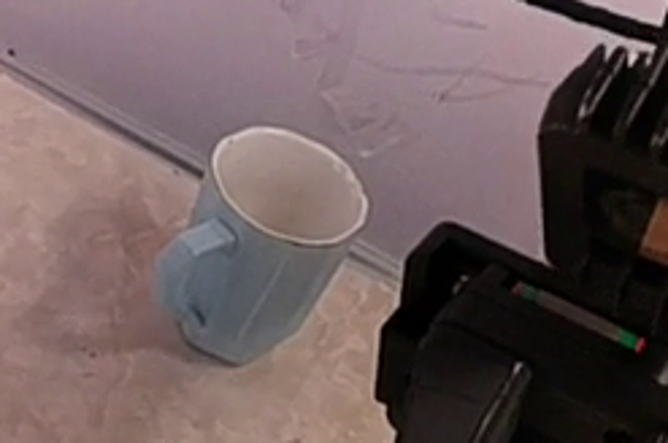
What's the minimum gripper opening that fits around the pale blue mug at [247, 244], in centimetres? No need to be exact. 7cm
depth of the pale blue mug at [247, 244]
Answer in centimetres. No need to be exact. 44cm
